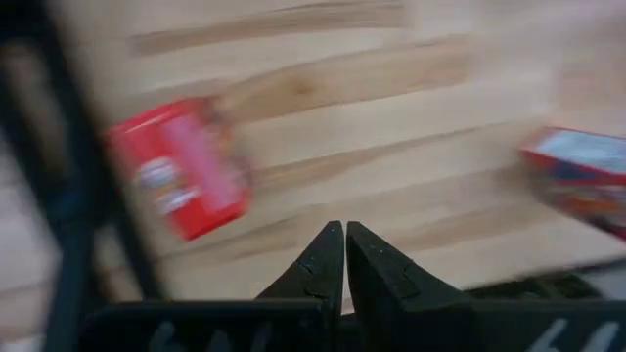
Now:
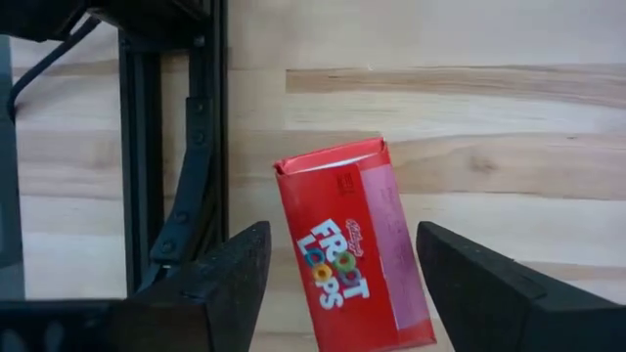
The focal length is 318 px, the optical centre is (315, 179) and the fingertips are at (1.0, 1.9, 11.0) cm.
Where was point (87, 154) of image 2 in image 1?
out of view
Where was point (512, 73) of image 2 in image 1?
[311, 11]
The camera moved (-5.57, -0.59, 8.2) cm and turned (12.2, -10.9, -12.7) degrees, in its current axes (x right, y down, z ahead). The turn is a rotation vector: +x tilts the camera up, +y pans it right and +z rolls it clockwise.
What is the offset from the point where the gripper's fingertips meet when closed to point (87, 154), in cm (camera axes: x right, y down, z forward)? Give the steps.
Match in image 1: out of view, so can't triangulate
Estimated depth ≈ 24.6 cm
Right of the camera ≈ -17.9 cm
Down from the camera ≈ -2.0 cm
Offset = (right, down, depth) − fingertips = (-17.9, -2.0, 24.6) − (1.0, 1.9, 11.0) = (-18.9, -3.9, 13.6) cm
Between the fingers? no
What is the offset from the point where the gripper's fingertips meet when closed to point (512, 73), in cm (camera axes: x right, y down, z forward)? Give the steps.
Match in image 1: (311, 11)
Lens distortion: small
Corrected for the turn = (311, 11) rotated by (-12.2, 10.9, 12.7) degrees = (398, 96)
Shift in x = 398 − 512 = -114 px
Pixels from centre = 398 − 315 = 83 px
Depth = (focal length × move right − pixels from centre × move ahead) / shift = (318 × (-5.57) − 83 × 8.2) / (-114) = (-1771.26 − 680.6) / (-114) = -2451.86 / (-114) = 21.5 cm
Right of the camera = (x − centre x) × depth / focal length = (512 − 315) × 21.5 / 318 = 13.3 cm
Down from the camera = (y − centre y) × depth / focal length = (73 − 179) × 21.5 / 318 = -7.2 cm
Offset = (right, down, depth) − fingertips = (13.3, -7.2, 21.5) − (1.0, 1.9, 11.0) = (12.3, -9.1, 10.5) cm
Between the fingers? no
